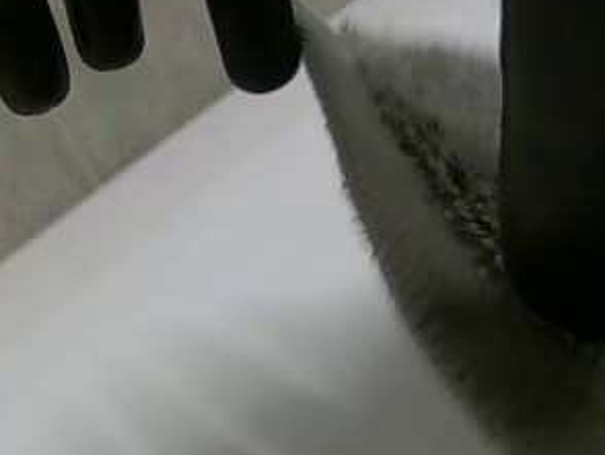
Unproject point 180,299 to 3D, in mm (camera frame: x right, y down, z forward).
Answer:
(-51, 30, 330)

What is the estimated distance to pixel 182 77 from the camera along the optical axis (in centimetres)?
58.7

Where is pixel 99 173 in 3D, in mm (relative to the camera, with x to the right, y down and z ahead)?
(-144, -38, 562)

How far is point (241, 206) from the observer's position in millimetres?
387

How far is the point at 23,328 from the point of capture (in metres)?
0.393

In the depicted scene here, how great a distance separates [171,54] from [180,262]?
0.857 ft

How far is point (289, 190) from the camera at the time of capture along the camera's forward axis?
37.6 cm

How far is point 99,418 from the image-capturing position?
27.6cm

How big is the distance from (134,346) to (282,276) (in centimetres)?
6.5

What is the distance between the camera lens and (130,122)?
0.571m

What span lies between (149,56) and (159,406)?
363 mm

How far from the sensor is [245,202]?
15.33 inches

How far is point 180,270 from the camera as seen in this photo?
0.356m

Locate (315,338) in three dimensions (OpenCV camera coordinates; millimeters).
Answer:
(4, 35, 259)

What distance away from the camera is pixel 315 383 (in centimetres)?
24.0
